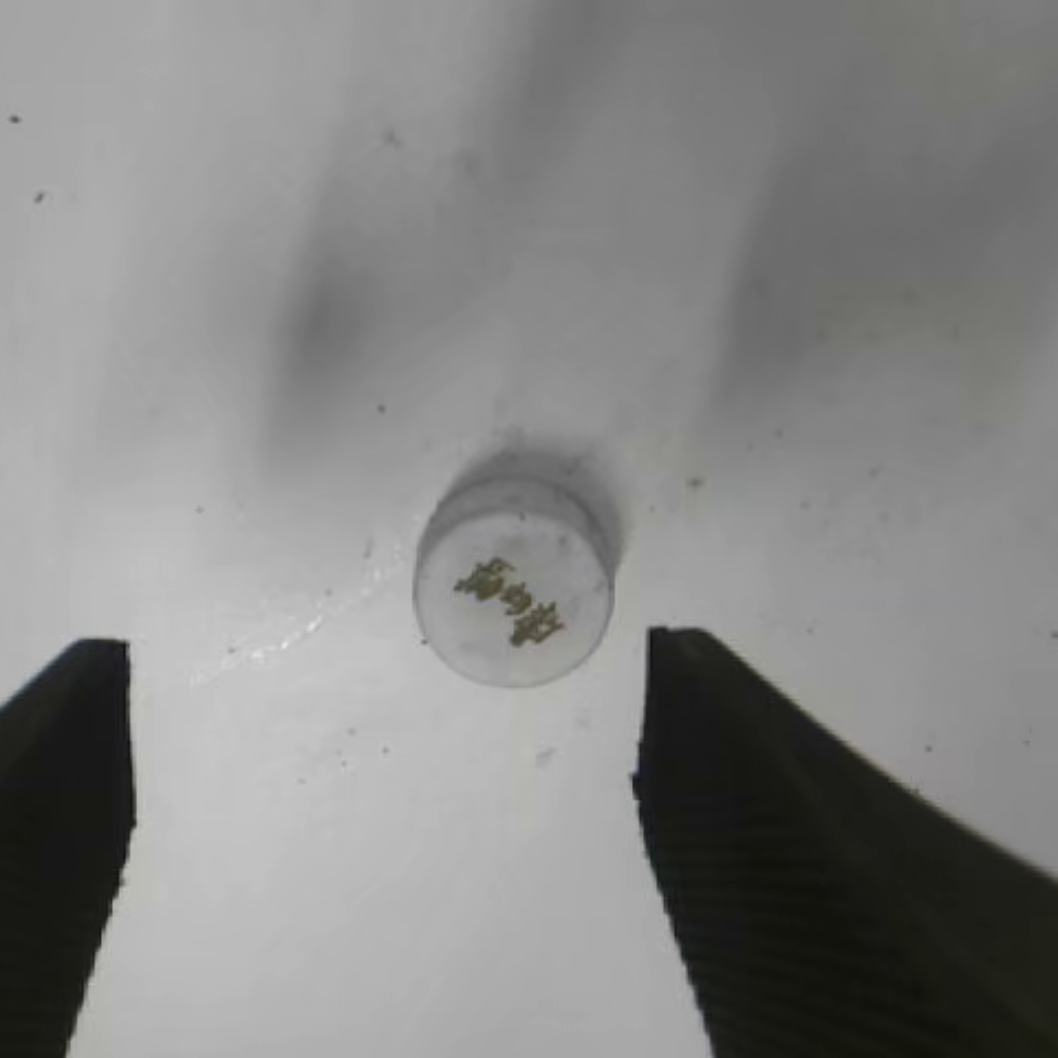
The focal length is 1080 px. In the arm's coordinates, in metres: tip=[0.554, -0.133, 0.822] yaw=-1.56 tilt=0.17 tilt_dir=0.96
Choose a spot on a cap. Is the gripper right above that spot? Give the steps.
Cap: pixel (514, 585)
Spot straight below the gripper: (418, 590)
Offset right in the picture ≈ 0.013 m
Offset up in the picture ≈ 0.002 m
Picture right, in the arm's axes = (cos(yaw), sin(yaw)) = (cos(-1.56), sin(-1.56)) = (0.011, -1.000)
Picture up, in the arm's axes = (-sin(yaw), cos(yaw)) = (1.000, 0.011)
Move = offset right × picture right + offset up × picture up = 0.013 × (0.011, -1.000) + 0.002 × (1.000, 0.011) = (0.002, -0.013) m
New position = tip + move = (0.554, -0.133) + (0.002, -0.013) = (0.556, -0.146) m
Distance to move = √(0.002² + (-0.013)²) = 0.013 m
Lined up (within 0.02 m)? 0.013 < 0.02, so yes
